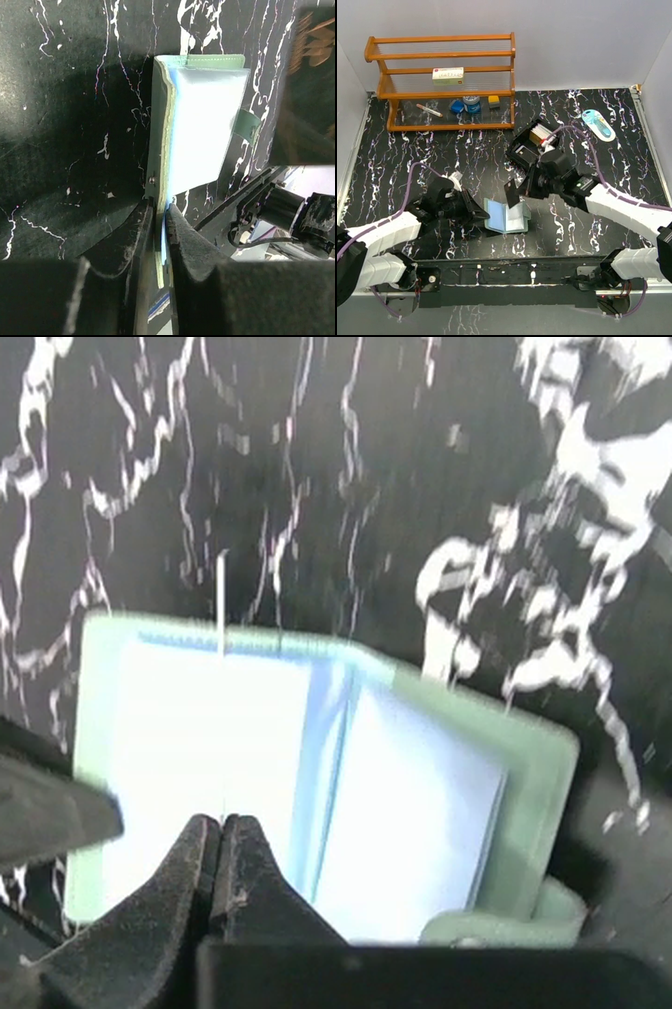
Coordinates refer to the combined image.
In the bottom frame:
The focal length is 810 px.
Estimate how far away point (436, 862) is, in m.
0.237
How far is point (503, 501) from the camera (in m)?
0.210
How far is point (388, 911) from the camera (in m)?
0.252
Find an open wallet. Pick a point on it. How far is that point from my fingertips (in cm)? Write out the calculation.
Where the fingertips would meet: at (220, 834), depth ≈ 14.9 cm
Open wallet: at (404, 805), depth ≈ 24.2 cm
Ahead = object depth - fingertip depth = 24.2 - 14.9 = 9.3 cm
Right of the fingertips ≈ 5.0 cm
Down from the fingertips ≈ 0.2 cm
Straight-line distance = √(ahead² + right² + down²) = √(9.3² + 5.0² + 0.2²) = 10.6 cm
